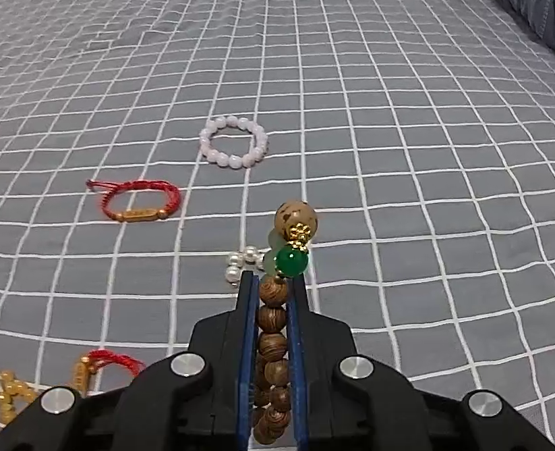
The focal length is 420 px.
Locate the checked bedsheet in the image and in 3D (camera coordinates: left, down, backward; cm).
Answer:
(400, 149), at (-11.8, -7.2, -38.4)

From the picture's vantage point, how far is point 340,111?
1.422 feet

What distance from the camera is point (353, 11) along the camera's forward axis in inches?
25.05

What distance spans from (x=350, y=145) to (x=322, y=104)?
8.1 cm

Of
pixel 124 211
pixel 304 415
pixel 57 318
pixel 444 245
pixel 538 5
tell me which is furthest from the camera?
pixel 538 5

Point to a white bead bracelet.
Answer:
(233,142)

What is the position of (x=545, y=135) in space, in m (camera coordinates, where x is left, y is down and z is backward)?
(-0.299, -0.093, -0.385)

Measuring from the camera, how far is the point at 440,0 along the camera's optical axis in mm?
672

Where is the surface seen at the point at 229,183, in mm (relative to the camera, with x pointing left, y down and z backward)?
(42, -37, -364)

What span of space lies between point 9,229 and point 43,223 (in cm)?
3.9

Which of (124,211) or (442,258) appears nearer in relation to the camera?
(442,258)

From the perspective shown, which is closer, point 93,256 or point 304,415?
point 304,415

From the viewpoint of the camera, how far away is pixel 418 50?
0.54m

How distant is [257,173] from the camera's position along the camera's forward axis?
1.214 feet

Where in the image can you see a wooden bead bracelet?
(273,352)

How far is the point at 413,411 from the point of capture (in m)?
0.06

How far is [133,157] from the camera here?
393 millimetres

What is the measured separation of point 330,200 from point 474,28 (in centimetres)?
49.8

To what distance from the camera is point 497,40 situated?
0.57 meters

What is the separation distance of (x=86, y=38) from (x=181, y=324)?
0.59 m
